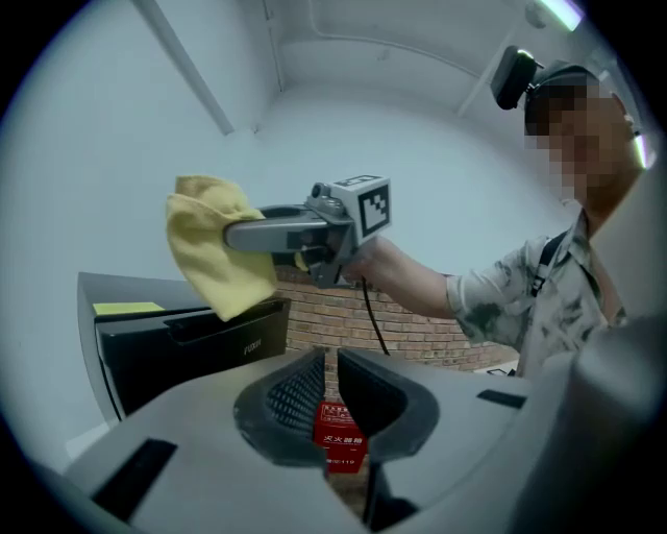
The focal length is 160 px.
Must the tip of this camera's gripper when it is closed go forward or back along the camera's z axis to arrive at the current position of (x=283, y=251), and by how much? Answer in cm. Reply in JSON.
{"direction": "forward", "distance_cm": 5.6}

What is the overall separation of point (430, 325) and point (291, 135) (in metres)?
1.615

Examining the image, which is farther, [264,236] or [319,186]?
[319,186]

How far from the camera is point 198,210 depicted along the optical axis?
0.377ft

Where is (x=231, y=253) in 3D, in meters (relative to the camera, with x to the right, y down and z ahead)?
(-0.108, -0.014, 0.149)

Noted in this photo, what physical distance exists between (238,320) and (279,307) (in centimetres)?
15.4

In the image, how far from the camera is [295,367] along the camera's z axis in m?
0.078

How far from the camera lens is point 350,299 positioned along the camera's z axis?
92.9cm

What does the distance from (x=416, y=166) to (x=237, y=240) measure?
117.7cm

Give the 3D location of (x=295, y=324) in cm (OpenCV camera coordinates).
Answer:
(-23.3, 35.1, 91.2)

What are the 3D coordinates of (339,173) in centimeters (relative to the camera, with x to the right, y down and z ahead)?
(3.4, -56.1, 85.2)

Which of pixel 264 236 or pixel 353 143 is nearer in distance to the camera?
pixel 264 236

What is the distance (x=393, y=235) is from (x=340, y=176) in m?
0.462

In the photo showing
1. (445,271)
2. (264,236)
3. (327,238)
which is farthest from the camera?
(445,271)

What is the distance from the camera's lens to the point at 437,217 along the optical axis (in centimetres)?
84.0

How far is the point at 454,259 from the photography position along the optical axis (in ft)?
2.692

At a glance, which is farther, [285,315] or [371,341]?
[371,341]

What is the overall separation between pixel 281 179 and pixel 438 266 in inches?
41.56

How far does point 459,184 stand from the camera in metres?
0.870

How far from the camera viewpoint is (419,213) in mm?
839

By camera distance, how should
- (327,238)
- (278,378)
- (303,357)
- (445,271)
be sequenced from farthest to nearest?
(445,271) > (327,238) > (303,357) > (278,378)

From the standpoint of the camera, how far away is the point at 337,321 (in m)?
0.916

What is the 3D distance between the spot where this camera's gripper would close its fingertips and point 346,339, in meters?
0.884

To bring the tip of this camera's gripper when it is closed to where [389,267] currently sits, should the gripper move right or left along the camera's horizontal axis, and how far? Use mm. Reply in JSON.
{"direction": "right", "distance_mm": 85}

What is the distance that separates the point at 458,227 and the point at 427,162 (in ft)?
1.660

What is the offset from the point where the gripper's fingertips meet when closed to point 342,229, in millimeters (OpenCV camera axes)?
(2, -95, 62)

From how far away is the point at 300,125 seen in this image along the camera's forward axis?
89.8 cm
